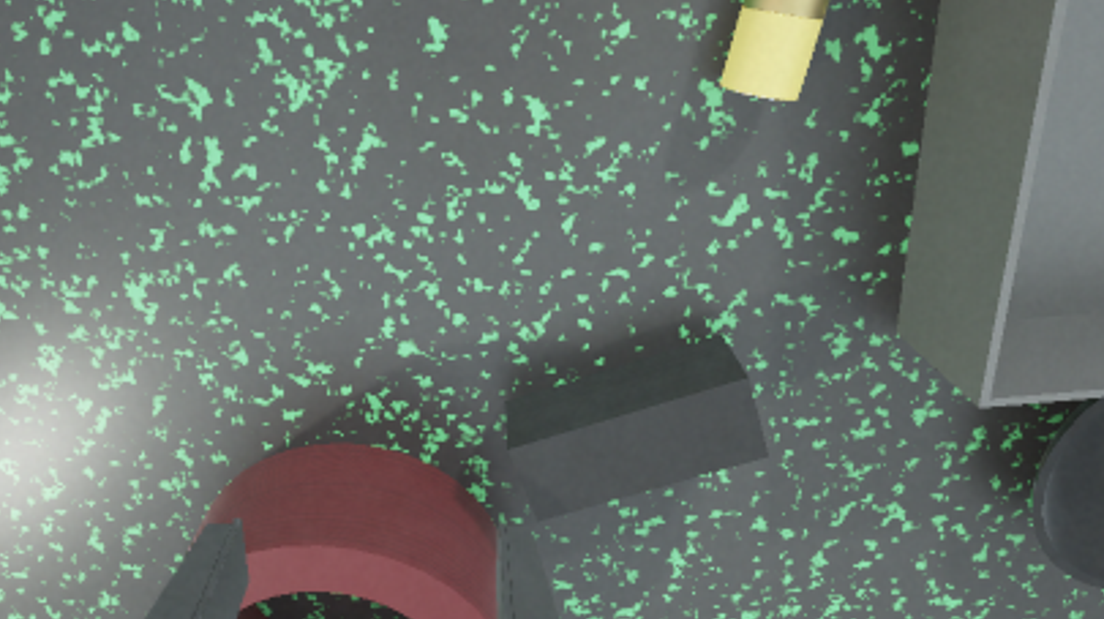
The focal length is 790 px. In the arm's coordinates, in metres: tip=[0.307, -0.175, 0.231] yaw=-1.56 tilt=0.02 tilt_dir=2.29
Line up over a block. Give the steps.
Block: at (633, 429)
Where the gripper would land: (432, 213)
Offset right in the picture ≈ 0.056 m
Offset up in the picture ≈ -0.052 m
Picture right, in the arm's axes = (cos(yaw), sin(yaw)) = (cos(-1.56), sin(-1.56)) = (0.011, -1.000)
Picture up, in the arm's axes = (-sin(yaw), cos(yaw)) = (1.000, 0.011)
Move = offset right × picture right + offset up × picture up = 0.056 × (0.011, -1.000) + (-0.052) × (1.000, 0.011) = (-0.051, -0.057) m
Goal = tip + move = (0.307, -0.175) + (-0.051, -0.057) = (0.256, -0.232) m
Length of the move = √((-0.051)² + (-0.057)²) = 0.076 m
Lined up to begin with (within 0.02 m)? 0.076 ≥ 0.02, so no
